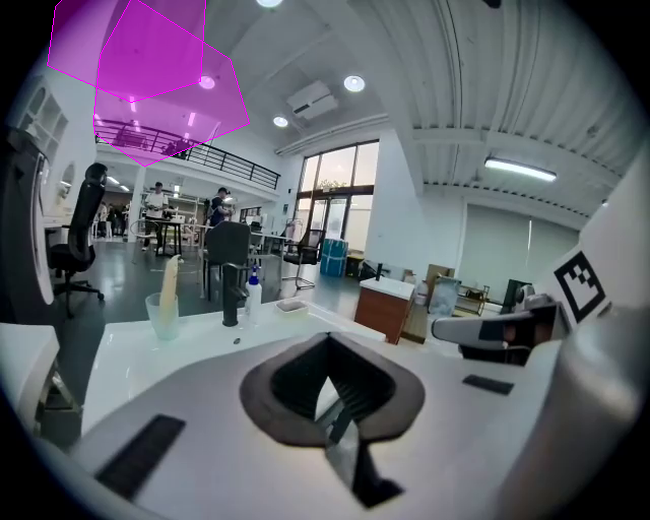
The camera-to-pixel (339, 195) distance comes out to 4.5 meters.
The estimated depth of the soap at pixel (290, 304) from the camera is 0.5 meters.
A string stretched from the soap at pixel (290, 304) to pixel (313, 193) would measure 5.1 meters.
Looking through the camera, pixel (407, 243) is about 3.2 meters away.
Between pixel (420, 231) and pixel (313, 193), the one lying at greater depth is pixel (313, 193).
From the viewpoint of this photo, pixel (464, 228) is 2.5 meters away.
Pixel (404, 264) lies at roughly 3.2 meters from the camera.
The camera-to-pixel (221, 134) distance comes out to 3.6 meters.
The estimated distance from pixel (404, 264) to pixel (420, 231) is 0.8 meters.
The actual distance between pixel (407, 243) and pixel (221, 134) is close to 6.4 meters.
